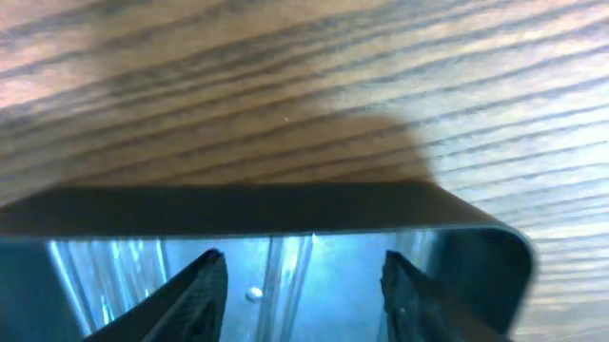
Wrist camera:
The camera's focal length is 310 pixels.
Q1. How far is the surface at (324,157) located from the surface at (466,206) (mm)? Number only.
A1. 52

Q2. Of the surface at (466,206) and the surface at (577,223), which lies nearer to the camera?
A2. surface at (466,206)

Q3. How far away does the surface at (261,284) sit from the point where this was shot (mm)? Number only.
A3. 138

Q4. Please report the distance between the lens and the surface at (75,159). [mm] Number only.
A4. 112

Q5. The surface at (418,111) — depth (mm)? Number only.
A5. 113

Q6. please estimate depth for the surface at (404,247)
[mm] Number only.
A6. 134

